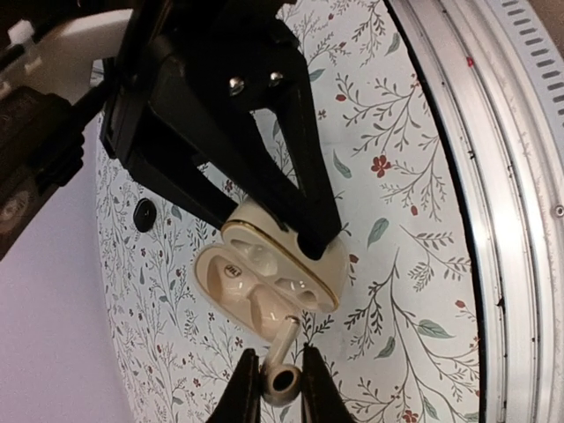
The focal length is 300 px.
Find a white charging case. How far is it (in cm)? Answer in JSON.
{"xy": [257, 277], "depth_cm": 11.3}
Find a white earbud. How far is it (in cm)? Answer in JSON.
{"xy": [280, 378], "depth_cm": 7.4}
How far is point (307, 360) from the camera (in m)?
0.082
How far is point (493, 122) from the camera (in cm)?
19.3
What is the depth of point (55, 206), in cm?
56.9
